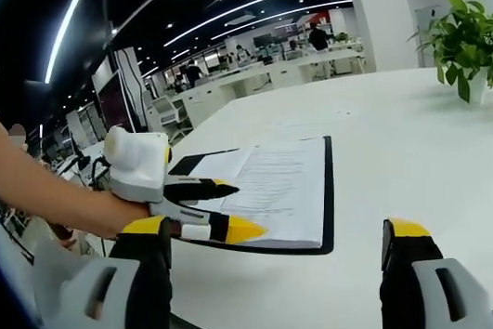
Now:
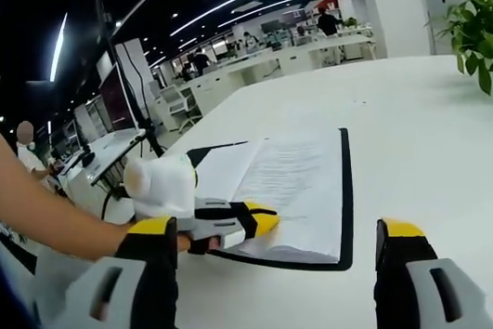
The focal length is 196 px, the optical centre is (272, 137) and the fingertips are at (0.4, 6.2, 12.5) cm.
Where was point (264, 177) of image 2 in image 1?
[253, 179]
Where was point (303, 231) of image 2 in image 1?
[288, 223]
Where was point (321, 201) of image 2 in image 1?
[306, 198]
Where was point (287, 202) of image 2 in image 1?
[274, 199]
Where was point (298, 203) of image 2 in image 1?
[284, 201]
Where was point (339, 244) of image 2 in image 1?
[321, 232]
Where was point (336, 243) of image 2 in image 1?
[318, 232]
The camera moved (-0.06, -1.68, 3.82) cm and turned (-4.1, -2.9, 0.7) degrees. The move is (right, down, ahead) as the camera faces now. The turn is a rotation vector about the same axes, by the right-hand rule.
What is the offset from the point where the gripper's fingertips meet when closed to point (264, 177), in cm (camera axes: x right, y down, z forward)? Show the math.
Same point in image 1: (253, 179)
Lens distortion: small
With the camera's turn undone = (253, 179) rotated by (4.1, 2.9, -0.7) degrees = (264, 165)
Shift in y = 165 - 177 = -12 px
Pixels from centre = 165 - 137 = 28 px
Depth = (focal length * move down - pixels from centre * move ahead) / shift = (196 * (-1.68) - 28 * 3.82) / (-12) = (-329.28 - 106.96) / (-12) = -436.24 / (-12) = 36.4 cm
Right of the camera ~ -1.6 cm
Down from the camera ~ 7.5 cm
From the fingertips = (right, down, depth) - fingertips = (-1.6, 7.5, 36.4) - (0.4, 6.2, 12.5) = (-2.0, 1.3, 23.9) cm
If I closed now, would that point be between the fingertips? no
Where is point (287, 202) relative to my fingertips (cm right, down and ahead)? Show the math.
Same point in image 1: (274, 199)
Lens distortion: small
With the camera's turn undone = (274, 199) rotated by (4.1, 2.9, -0.7) degrees = (284, 184)
Shift in y = 184 - 202 = -18 px
Pixels from centre = 184 - 137 = 47 px
Depth = (focal length * move down - pixels from centre * move ahead) / shift = (196 * (-1.68) - 47 * 3.82) / (-18) = (-329.28 - 179.54) / (-18) = -508.82 / (-18) = 28.3 cm
Right of the camera ~ 2.2 cm
Down from the camera ~ 9.8 cm
From the fingertips = (right, down, depth) - fingertips = (2.2, 9.8, 28.3) - (0.4, 6.2, 12.5) = (1.8, 3.6, 15.8) cm
If I closed now, would that point be between the fingertips? no
